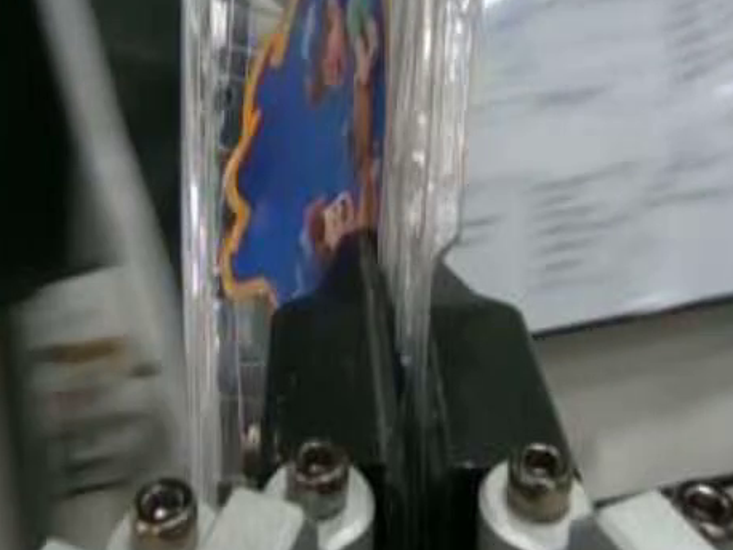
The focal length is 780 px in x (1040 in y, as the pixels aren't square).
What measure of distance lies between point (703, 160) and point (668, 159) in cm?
11.3

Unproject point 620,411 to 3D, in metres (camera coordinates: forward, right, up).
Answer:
(2.805, 0.890, -0.359)

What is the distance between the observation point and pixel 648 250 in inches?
98.33

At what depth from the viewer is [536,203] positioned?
244.6 cm

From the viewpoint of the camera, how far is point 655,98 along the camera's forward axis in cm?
244.9

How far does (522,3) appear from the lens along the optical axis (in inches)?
94.46

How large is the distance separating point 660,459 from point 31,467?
2294 millimetres

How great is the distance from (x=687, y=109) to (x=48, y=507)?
2071 mm

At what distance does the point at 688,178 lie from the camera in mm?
2486

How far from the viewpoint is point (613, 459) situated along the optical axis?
282.4 cm

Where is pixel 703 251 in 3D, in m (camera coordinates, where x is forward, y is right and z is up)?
(2.520, 1.060, 0.057)

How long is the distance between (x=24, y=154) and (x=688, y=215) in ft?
6.94

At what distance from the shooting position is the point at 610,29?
242.2cm

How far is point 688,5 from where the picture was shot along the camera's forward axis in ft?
7.99

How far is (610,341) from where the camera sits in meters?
2.74

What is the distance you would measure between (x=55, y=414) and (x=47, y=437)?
0.137ft

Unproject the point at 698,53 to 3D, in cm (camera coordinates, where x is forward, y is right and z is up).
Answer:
(244.8, 102.1, 51.5)
